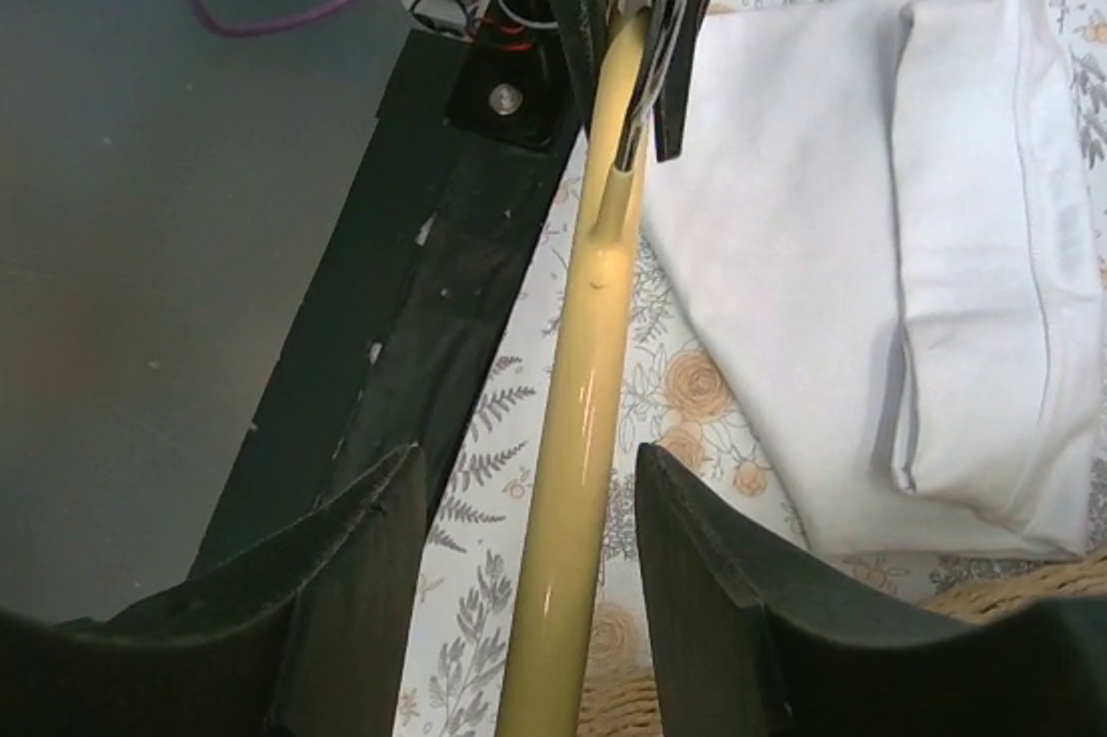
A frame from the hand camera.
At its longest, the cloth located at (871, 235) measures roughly 32 centimeters.
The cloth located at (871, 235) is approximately 22 centimeters in width.
